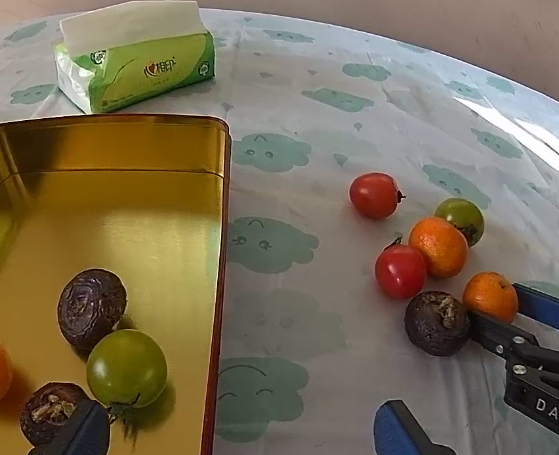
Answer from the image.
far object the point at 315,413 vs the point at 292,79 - the point at 292,79
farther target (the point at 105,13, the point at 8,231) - the point at 105,13
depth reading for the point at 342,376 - 196 mm
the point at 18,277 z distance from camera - 204 mm
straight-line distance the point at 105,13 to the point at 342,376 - 338 mm
